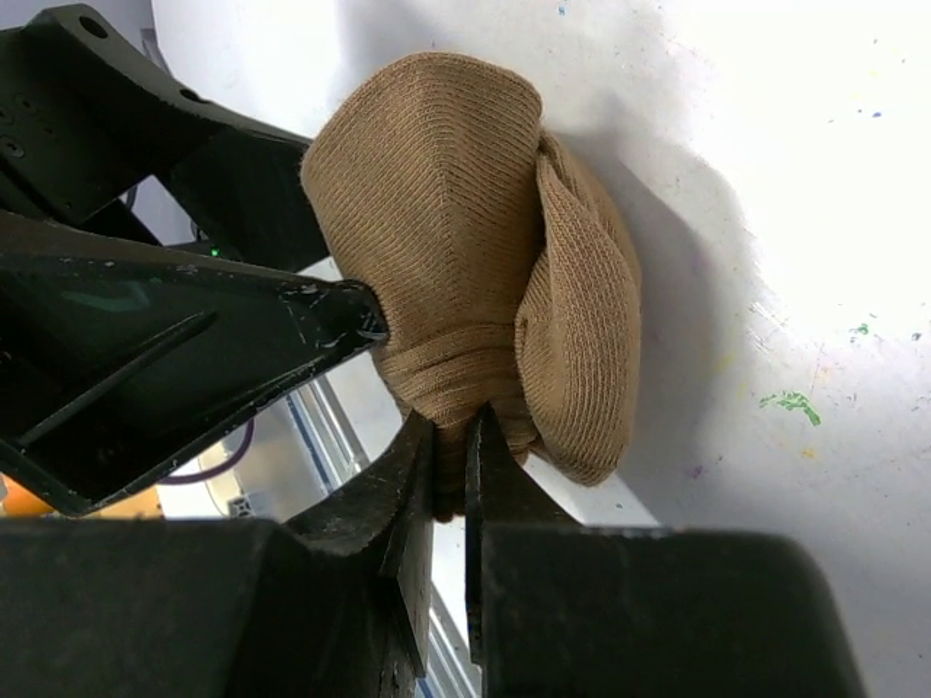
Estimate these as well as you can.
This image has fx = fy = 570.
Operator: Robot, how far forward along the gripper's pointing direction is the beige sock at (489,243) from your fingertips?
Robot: About 0.7 centimeters.
